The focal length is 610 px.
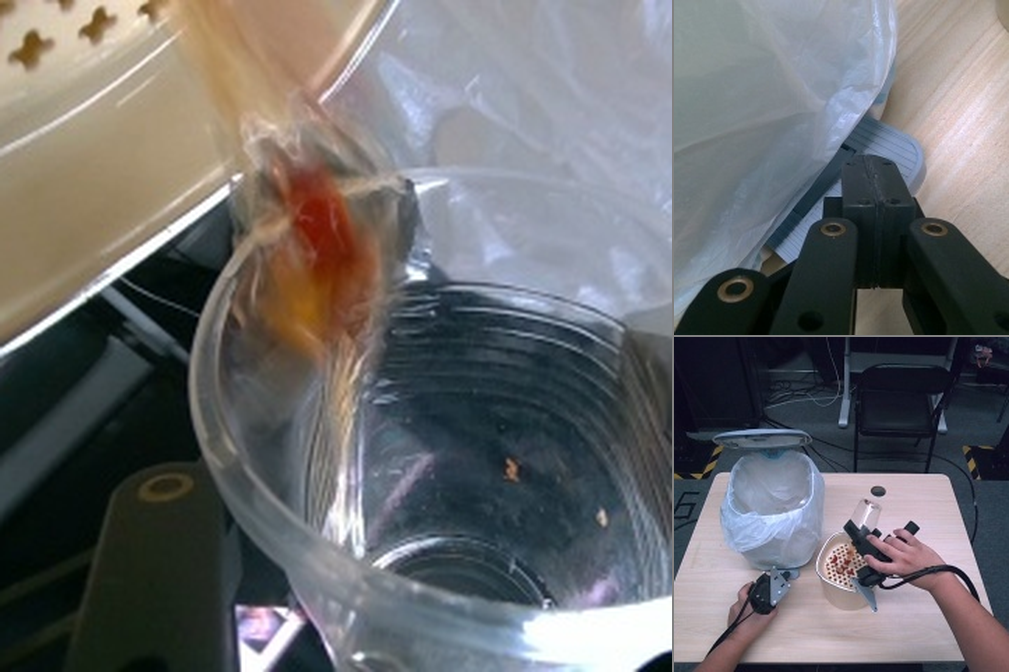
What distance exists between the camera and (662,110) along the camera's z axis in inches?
5.38

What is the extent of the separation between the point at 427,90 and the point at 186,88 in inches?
3.45

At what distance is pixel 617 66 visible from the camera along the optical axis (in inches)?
5.43

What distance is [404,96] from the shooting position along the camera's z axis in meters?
0.185

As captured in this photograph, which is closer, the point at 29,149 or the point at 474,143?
the point at 29,149

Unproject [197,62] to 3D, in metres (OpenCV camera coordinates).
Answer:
(-0.022, -0.044, 0.101)

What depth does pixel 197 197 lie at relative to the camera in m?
0.119

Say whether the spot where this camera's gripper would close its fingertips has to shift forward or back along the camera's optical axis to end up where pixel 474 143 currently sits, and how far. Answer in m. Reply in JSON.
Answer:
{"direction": "forward", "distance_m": 0.076}

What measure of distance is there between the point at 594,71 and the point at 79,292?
126 millimetres

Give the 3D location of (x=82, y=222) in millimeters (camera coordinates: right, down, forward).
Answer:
(-44, -20, 114)

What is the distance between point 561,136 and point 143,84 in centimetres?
10.7

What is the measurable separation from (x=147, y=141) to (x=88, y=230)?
21 millimetres

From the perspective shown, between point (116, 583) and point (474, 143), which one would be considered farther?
point (474, 143)

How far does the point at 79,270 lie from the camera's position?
0.113 m

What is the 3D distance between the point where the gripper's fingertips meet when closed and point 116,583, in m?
0.069

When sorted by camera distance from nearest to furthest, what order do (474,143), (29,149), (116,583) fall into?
(116,583)
(29,149)
(474,143)

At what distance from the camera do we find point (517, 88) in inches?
6.27

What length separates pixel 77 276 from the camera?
0.370 ft

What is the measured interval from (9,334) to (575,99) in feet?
0.447

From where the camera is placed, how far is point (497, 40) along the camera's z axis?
0.153 metres

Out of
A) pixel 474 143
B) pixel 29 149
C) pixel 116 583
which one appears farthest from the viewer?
pixel 474 143

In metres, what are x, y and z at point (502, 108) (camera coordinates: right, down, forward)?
(0.047, -0.065, 0.167)

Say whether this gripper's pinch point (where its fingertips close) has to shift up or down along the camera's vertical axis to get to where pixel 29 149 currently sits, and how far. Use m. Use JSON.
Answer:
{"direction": "up", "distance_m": 0.036}

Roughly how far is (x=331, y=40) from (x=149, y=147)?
0.041 meters

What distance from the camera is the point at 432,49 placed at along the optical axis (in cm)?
16.6
